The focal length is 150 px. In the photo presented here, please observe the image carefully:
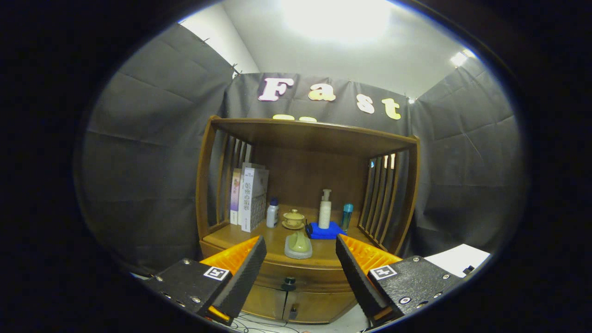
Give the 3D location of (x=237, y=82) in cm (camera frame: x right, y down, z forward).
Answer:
(-59.9, -99.2, 110.6)

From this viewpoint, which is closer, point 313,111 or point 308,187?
point 308,187

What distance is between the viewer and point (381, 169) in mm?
492

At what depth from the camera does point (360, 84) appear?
1.165m

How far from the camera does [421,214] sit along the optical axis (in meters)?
0.800

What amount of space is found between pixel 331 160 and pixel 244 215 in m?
0.437

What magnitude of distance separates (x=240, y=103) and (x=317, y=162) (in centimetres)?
96.3

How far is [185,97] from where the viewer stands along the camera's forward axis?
675mm

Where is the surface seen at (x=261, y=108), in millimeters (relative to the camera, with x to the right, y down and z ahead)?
(-317, -612, 1130)

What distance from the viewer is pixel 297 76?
1.183 meters

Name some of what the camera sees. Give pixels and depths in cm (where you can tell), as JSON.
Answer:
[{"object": "books", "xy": [249, 196], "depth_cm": 45.2}, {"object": "white ceiling", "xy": [332, 51]}, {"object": "wooden cabinet", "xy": [310, 138], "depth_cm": 44.0}, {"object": "bench", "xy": [278, 240], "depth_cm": 43.8}, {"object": "drawer", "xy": [296, 277], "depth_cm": 28.9}]

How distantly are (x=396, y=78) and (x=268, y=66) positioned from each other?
6.638 ft

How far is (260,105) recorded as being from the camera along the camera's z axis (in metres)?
1.132

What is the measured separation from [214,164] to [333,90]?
1.214m

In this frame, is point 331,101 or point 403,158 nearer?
point 403,158

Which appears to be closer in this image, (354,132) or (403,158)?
(354,132)

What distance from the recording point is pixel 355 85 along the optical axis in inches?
45.80

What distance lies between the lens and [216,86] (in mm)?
945
